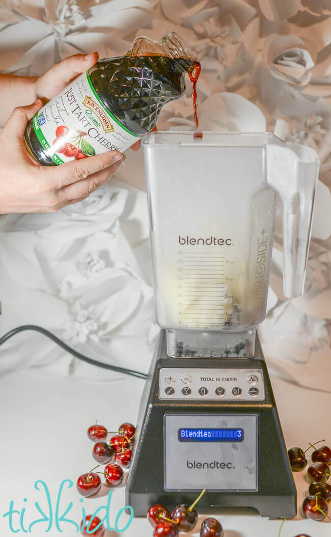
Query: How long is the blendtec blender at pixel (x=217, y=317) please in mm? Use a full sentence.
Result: The maximum extent of the blendtec blender at pixel (x=217, y=317) is roughly 370 mm.
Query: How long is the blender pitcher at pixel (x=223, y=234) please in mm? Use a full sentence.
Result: The maximum extent of the blender pitcher at pixel (x=223, y=234) is roughly 223 mm.
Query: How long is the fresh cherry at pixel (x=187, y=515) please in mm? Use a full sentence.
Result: The maximum extent of the fresh cherry at pixel (x=187, y=515) is roughly 45 mm.
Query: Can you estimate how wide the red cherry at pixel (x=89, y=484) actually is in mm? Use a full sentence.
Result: The estimated width of the red cherry at pixel (x=89, y=484) is 25 mm.
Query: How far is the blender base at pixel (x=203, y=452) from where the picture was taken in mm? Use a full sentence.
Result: The depth of the blender base at pixel (x=203, y=452) is 748 mm.
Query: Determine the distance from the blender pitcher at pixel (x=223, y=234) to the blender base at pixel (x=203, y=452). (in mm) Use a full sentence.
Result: In the real scene, the blender pitcher at pixel (x=223, y=234) and the blender base at pixel (x=203, y=452) are separated by 217 mm, point to point.
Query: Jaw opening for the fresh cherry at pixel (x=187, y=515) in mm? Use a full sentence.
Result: From the image, the width of the fresh cherry at pixel (x=187, y=515) is estimated at 24 mm.
